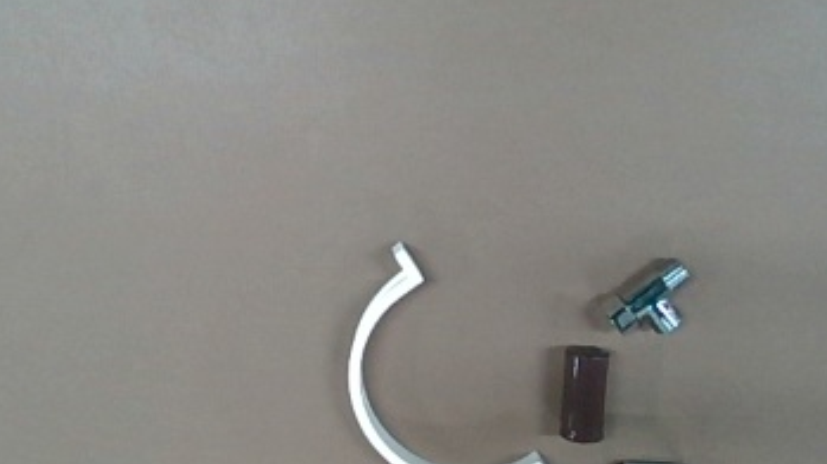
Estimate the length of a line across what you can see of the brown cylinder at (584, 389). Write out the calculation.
Actual size ≈ 6.5 cm
Opposite edges: (580, 442), (588, 347)
Size in pixels = √((588 − 580)² + (442 − 347)²) = 95 px
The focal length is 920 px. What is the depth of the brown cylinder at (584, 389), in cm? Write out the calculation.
Depth = focal length × actual size ÷ size in pixels = 920 × 6.5 ÷ 95 = 62.9 cm
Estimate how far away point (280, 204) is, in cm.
62.4
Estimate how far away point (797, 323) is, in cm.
61.8
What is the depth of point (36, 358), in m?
0.65
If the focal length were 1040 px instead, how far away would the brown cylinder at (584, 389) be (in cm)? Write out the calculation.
Depth = focal length × actual size ÷ size in pixels = 1040 × 6.5 ÷ 95 = 71.2 cm
